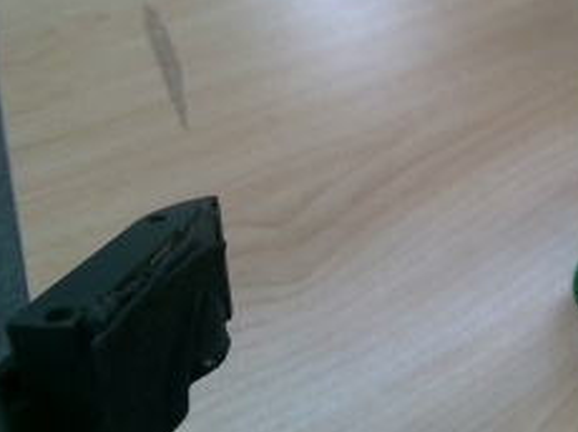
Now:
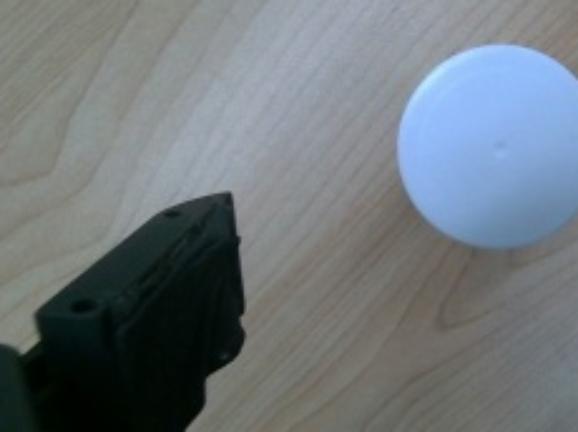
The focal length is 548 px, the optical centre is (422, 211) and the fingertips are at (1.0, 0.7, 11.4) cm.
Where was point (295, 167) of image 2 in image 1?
[478, 268]
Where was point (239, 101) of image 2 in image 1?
[447, 214]
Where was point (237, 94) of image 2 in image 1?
[447, 209]
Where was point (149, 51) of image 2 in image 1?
[393, 169]
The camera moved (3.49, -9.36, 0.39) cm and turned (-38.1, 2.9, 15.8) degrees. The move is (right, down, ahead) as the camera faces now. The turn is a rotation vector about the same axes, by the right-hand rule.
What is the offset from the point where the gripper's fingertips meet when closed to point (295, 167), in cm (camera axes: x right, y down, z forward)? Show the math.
Same point in image 1: (478, 268)
Lens distortion: small
Corrected for the turn = (478, 268) rotated by (38.1, -2.9, -15.8) degrees = (415, -146)
Parallax in y = -146 - 167 = -313 px
Pixels from centre = -146 - 211 = -357 px
Depth = (focal length * move down - pixels from centre * move ahead) / parallax = (548 * (-9.36) - (-357) * 0.39) / (-313) = (-5129.28 - (-139.23)) / (-313) = -4990.05 / (-313) = 15.9 cm
Right of the camera = (x - centre x) * depth / focal length = (295 - 422) * 15.9 / 548 = -3.7 cm
Down from the camera = (y - centre y) * depth / focal length = (167 - 211) * 15.9 / 548 = -1.3 cm
From the fingertips = (right, down, depth) - fingertips = (-3.7, -1.3, 15.9) - (1.0, 0.7, 11.4) = (-4.7, -2.0, 4.5) cm
Would the fingertips close on that exact spot? no
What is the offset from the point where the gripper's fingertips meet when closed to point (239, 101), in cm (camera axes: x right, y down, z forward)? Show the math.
Same point in image 1: (447, 214)
Lens distortion: small
Corrected for the turn = (447, 214) rotated by (38.1, -2.9, -15.8) degrees = (360, -213)
Parallax in y = -213 - 101 = -314 px
Pixels from centre = -213 - 211 = -424 px
Depth = (focal length * move down - pixels from centre * move ahead) / parallax = (548 * (-9.36) - (-424) * 0.39) / (-314) = (-5129.28 - (-165.36)) / (-314) = -4963.92 / (-314) = 15.8 cm
Right of the camera = (x - centre x) * depth / focal length = (239 - 422) * 15.8 / 548 = -5.3 cm
Down from the camera = (y - centre y) * depth / focal length = (101 - 211) * 15.8 / 548 = -3.2 cm
From the fingertips = (right, down, depth) - fingertips = (-5.3, -3.2, 15.8) - (1.0, 0.7, 11.4) = (-6.3, -3.9, 4.4) cm
Would the fingertips close on that exact spot? no
